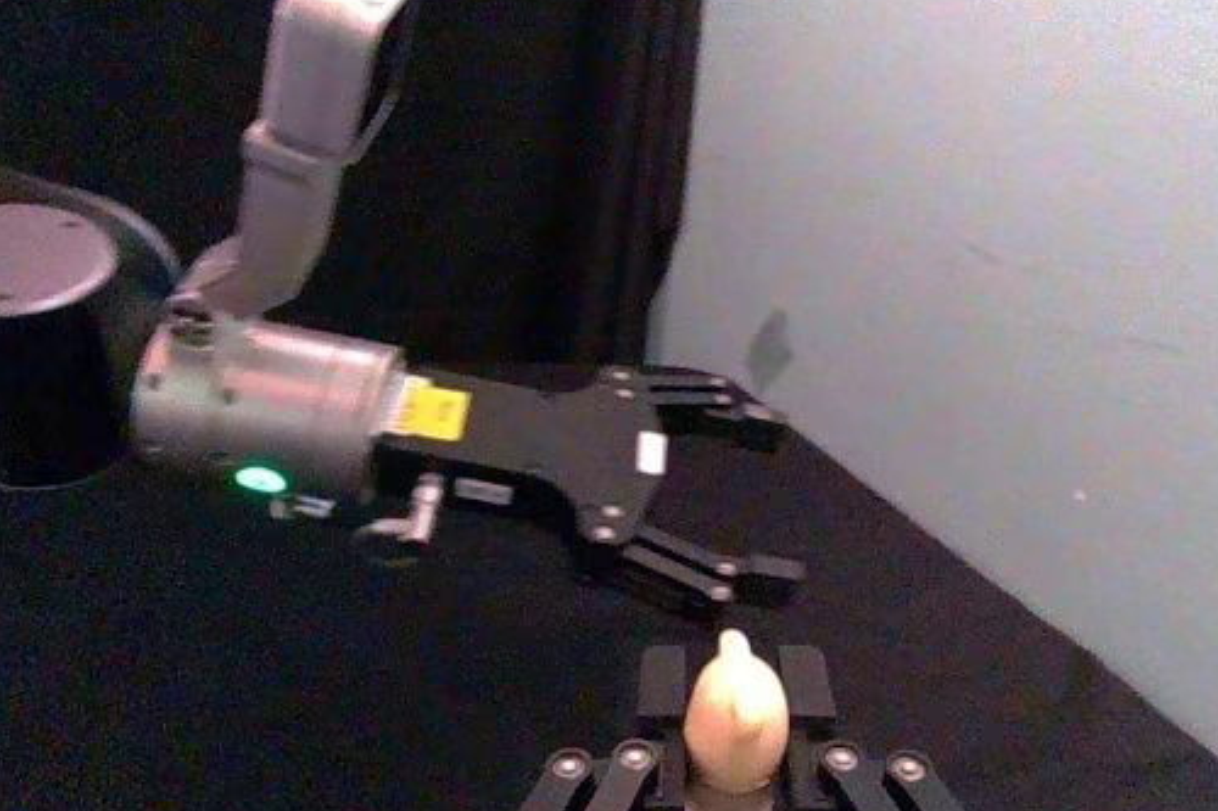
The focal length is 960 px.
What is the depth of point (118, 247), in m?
0.320
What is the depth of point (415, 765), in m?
0.365
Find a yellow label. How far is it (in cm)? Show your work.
Position in the image: (434, 410)
Edge pixels: (400, 403), (466, 420)
Size in the image = sqrt((466 - 400)**2 + (420 - 403)**2) = 68 px
Actual size ~ 2.3 cm
Distance = focal length * actual size / size in the image = 960 * 2.3 / 68 = 32.5 cm
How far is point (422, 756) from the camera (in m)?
0.370
